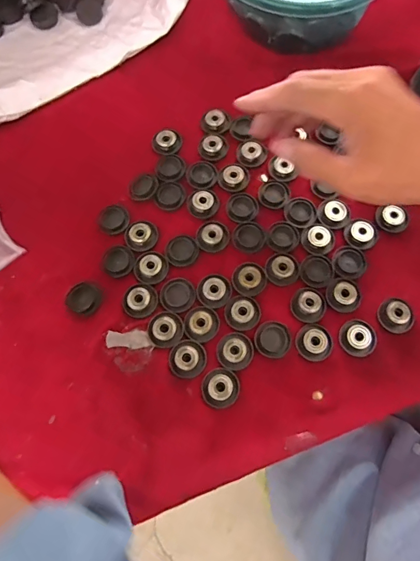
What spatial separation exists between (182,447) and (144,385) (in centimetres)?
6.3

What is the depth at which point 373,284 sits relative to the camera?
0.391 m

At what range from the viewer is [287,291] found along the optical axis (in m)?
0.395

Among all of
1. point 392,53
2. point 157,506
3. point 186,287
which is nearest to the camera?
point 157,506

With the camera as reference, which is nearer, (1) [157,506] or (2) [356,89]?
(2) [356,89]

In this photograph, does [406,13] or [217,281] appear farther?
[406,13]

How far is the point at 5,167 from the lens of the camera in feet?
1.516

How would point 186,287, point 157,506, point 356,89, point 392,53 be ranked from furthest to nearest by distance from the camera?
point 392,53, point 186,287, point 157,506, point 356,89

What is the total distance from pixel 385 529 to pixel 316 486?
0.446 ft

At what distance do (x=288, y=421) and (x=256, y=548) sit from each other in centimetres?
80.8

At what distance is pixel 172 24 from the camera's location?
487mm

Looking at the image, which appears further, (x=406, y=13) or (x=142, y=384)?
(x=406, y=13)

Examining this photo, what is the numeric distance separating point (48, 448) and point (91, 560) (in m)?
0.140

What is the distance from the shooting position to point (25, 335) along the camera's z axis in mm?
410

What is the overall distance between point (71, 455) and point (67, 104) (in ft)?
1.224

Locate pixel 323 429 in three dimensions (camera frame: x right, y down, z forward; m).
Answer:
(0.102, 0.129, 0.366)

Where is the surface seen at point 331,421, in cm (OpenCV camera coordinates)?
(10.8, 12.3, 36.6)

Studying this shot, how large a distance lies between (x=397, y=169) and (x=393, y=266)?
18.0 centimetres

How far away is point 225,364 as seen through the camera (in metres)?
0.379

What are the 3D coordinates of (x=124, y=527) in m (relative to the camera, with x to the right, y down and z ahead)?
(-0.054, 0.159, 0.286)

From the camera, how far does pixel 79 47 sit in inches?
19.41

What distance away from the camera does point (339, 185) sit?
259mm

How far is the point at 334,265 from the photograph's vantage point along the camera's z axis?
15.63 inches
